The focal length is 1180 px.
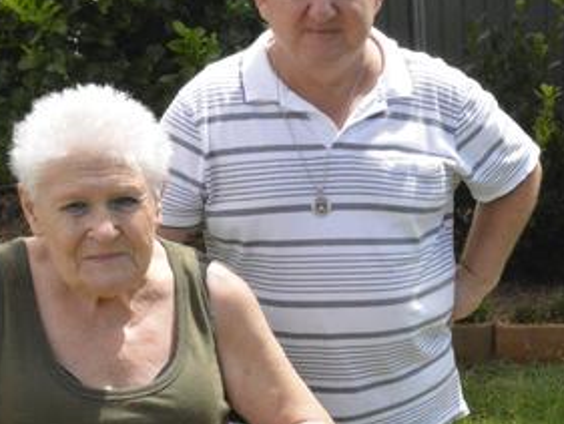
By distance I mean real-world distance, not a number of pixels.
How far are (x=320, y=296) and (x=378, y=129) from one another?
1.05 feet

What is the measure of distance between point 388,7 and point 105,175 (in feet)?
18.0

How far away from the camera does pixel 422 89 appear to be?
7.30ft

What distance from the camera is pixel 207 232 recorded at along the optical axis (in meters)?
2.24

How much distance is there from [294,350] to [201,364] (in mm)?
215

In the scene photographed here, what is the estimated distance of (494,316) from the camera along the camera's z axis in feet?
14.7

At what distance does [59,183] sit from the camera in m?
1.97

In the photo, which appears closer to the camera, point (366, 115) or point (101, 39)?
point (366, 115)

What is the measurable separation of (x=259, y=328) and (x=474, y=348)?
2.42m

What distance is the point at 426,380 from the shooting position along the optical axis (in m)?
2.28

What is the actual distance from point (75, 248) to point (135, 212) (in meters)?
0.11

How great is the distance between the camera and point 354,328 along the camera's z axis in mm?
2161

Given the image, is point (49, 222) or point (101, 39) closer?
point (49, 222)

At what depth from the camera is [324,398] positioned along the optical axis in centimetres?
222

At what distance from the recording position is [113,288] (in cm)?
199

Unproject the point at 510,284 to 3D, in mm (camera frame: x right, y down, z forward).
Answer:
(968, 305, 4945)

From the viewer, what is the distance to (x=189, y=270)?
2112 millimetres

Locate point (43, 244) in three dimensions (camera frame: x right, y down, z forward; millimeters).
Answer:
(-400, 55, 2065)

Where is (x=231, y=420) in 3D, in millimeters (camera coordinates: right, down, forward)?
(-92, 387, 2204)

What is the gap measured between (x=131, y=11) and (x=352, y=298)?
270 cm

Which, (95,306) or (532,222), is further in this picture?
(532,222)
